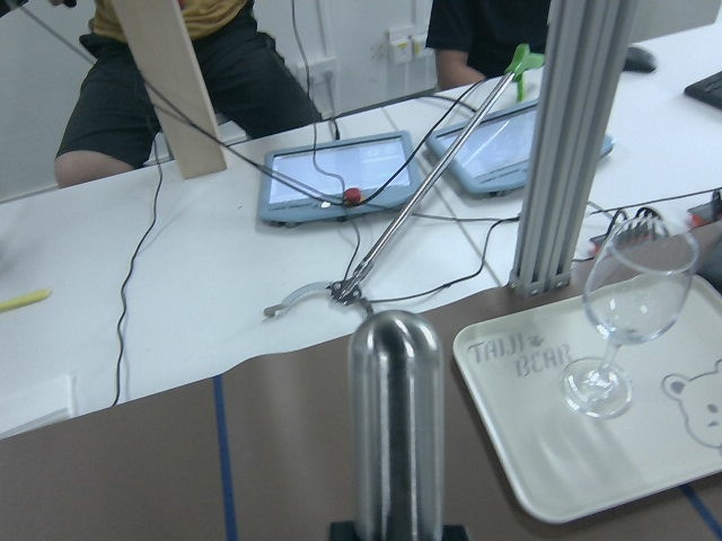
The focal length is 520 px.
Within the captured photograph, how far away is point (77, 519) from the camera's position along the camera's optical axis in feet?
1.651

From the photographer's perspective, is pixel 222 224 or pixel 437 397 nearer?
pixel 437 397

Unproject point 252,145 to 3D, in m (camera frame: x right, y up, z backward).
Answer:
(-0.240, 0.280, -1.152)

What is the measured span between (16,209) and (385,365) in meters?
1.235

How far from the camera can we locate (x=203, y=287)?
86.5 cm

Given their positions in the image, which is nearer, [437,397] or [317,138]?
[437,397]

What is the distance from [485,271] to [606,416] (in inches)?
13.33

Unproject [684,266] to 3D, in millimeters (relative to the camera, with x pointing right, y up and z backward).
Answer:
(245, 5, -398)

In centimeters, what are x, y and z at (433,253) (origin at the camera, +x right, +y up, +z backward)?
(11.8, 3.4, -85.7)

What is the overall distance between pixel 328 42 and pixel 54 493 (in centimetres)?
218.4

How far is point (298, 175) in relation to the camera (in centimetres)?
102.0

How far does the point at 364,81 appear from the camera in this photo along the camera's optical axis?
248.0cm

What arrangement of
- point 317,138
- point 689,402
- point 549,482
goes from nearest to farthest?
point 549,482, point 689,402, point 317,138

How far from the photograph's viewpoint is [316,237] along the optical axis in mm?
923

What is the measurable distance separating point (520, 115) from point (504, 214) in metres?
0.289

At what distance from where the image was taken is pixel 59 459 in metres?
0.550

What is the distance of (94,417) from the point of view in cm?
58.2

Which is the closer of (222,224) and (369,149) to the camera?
(222,224)

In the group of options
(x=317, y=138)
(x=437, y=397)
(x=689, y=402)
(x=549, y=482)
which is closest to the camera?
(x=437, y=397)

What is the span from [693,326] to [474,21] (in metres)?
1.103

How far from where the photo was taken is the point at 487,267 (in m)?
0.821

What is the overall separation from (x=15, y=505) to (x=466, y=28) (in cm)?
139.4

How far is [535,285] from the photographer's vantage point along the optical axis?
0.619 metres
